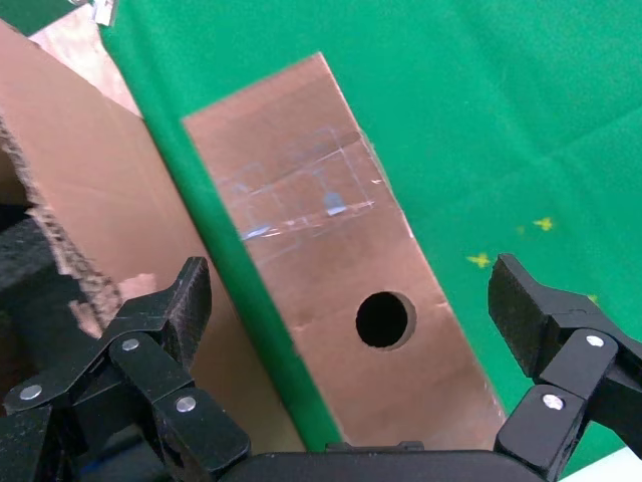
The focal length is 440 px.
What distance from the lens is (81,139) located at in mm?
245

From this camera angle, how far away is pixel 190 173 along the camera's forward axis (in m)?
0.374

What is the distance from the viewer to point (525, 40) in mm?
378

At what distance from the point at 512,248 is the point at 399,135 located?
0.142 meters

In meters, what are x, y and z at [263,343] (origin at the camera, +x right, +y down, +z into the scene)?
(-0.051, 0.091, 0.386)

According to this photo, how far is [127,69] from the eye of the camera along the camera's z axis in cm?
36.8

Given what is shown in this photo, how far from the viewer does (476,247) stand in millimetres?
387

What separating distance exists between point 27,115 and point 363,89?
0.837 feet

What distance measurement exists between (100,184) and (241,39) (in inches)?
7.80

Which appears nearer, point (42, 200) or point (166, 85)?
point (42, 200)

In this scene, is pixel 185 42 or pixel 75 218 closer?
pixel 75 218

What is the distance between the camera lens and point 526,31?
37.8cm

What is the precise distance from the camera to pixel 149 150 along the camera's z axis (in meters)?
0.364

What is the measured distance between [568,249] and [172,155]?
1.176 ft

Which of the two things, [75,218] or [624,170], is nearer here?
[75,218]

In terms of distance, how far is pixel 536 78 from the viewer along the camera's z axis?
38.0cm

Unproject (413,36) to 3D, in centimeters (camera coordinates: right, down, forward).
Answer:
(7.9, -17.5, 37.4)

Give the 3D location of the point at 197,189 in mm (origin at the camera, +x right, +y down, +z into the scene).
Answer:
(-106, -44, 375)

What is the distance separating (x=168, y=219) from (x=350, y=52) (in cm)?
20.6

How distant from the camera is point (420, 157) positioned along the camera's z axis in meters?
0.381

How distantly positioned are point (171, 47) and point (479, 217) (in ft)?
0.994
